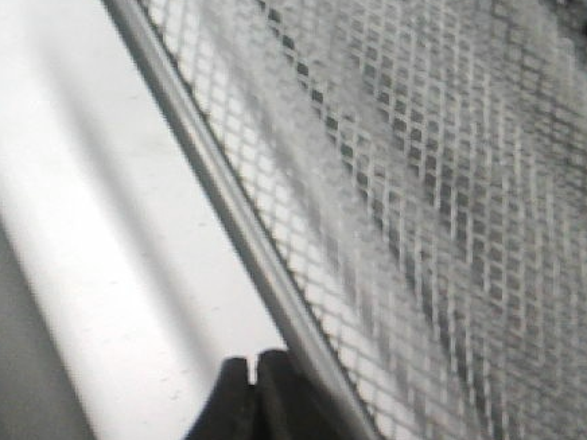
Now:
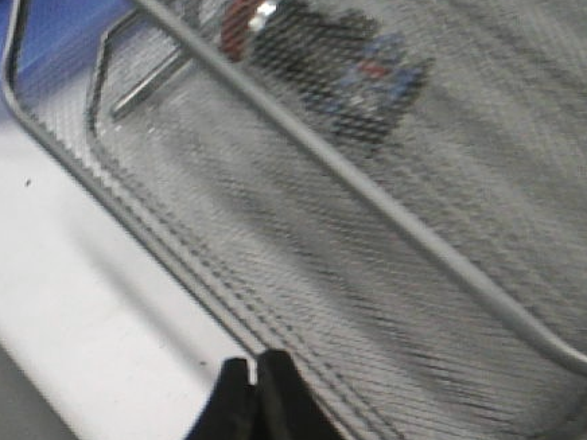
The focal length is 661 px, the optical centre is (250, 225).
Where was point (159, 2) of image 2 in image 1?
out of view
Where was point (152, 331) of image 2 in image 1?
[184, 201]
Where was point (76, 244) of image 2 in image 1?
[104, 35]
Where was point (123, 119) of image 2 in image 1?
out of view
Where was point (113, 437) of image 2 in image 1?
[87, 336]
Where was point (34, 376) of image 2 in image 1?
out of view
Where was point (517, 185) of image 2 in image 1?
out of view
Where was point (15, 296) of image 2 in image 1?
out of view
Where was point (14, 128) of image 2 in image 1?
out of view
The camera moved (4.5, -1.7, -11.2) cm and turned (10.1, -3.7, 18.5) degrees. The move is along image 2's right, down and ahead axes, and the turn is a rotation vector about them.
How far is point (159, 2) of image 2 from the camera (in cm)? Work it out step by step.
Same point in image 1: out of view, so can't triangulate
Depth by eye ≈ 21.2 cm
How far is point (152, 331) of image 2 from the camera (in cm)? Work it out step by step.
Same point in image 1: (184, 201)
Lens distortion: small
Without the rotation = (184, 201) rotated by (-10.1, 3.7, -18.5) degrees = (240, 332)
Shift in x = 240 - 152 = 88 px
Pixels from centre = 240 - 250 = -10 px
Depth = (focal length · move right - pixels from centre · move ahead) / shift = (661 · 4.5 - (-10) · (-11.2)) / 88 = (2974.5 - 112) / 88 = 2862.5 / 88 = 32.5 cm
